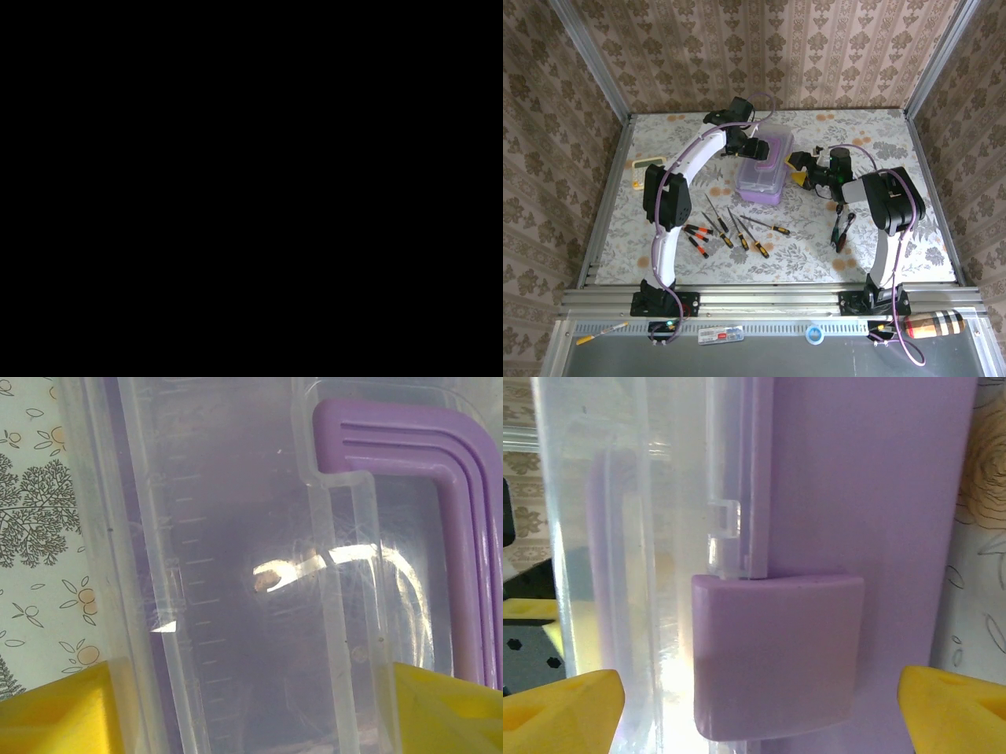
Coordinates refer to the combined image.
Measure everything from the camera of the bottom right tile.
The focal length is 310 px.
To fit around the purple latch seen at (x=774, y=652), the fingers should spread 44 mm.
